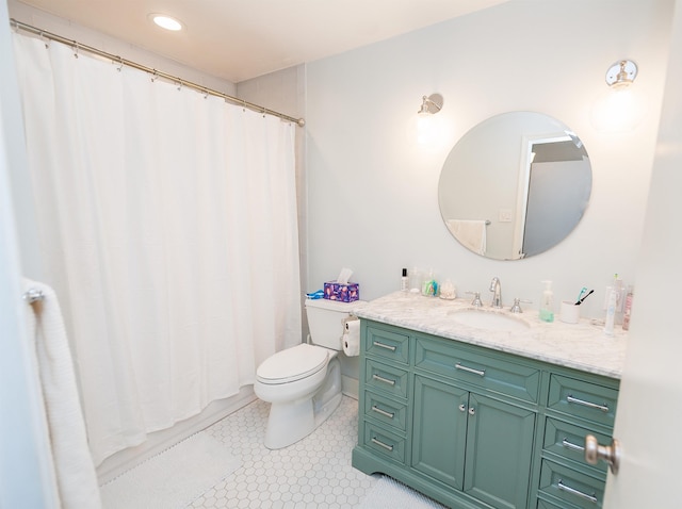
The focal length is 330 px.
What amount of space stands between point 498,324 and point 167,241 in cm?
182

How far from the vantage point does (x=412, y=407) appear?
1.58 metres

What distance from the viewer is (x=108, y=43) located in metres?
2.03

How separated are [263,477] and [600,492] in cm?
147

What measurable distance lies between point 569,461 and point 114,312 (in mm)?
2028

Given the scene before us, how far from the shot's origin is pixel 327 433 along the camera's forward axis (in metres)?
2.08

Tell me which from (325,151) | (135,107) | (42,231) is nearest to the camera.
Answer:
(42,231)

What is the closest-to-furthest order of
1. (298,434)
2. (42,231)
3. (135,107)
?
(42,231) < (135,107) < (298,434)

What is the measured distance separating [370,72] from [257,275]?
1.55 metres

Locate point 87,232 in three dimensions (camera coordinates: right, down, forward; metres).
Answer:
(-1.15, -0.10, 1.49)

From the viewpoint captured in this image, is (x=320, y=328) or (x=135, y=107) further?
(x=320, y=328)

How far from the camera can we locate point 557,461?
1218 millimetres

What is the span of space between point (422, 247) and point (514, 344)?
90cm

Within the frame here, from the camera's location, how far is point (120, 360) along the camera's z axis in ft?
5.34

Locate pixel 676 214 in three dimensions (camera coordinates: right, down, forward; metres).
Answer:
(0.49, -0.06, 0.48)

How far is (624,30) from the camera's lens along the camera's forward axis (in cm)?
141

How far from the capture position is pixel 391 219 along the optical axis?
2174mm

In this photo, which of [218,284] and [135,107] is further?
[218,284]

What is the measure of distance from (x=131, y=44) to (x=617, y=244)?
301cm

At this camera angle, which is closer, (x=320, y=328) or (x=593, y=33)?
(x=593, y=33)

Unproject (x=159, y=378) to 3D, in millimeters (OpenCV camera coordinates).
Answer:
(-993, 679, 1789)

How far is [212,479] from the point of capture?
170cm

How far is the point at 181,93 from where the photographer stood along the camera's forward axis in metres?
1.78
